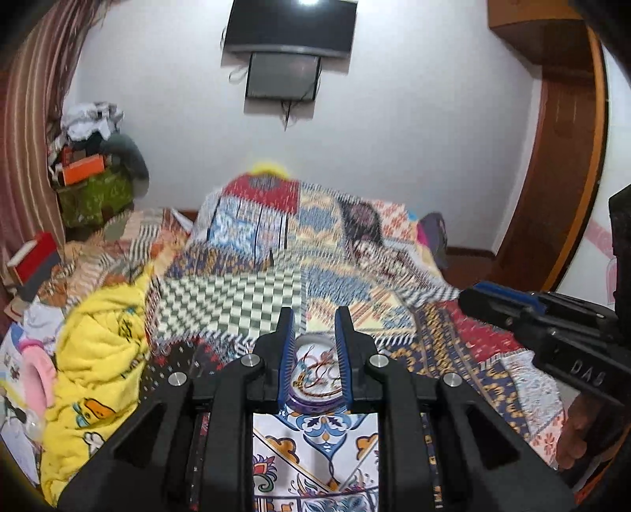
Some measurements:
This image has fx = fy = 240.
the patchwork bedspread seen at x=355, y=252 distance from viewpoint	27.3 inches
the heart-shaped tin seen at x=313, y=397 ↔ the patchwork bedspread seen at x=355, y=252 distance	19.9 inches
the heart-shaped tin seen at x=313, y=397 distance from viewpoint	9.0 inches
the TV seen at x=288, y=47 depth estimate	38.2 inches
the spot at pixel x=236, y=88 depth estimate	44.5 inches
true distance the spot at pixel x=358, y=428 to the spot at pixel x=332, y=312	6.9 inches
